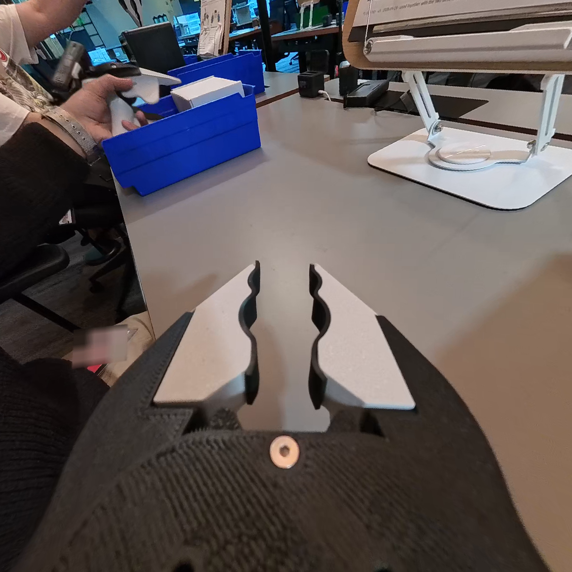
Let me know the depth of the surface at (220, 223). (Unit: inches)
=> 13.9 inches
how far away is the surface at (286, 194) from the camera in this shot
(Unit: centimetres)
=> 37.2 centimetres
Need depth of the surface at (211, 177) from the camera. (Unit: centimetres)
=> 46.2 centimetres
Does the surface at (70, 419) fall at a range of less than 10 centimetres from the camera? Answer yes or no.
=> no
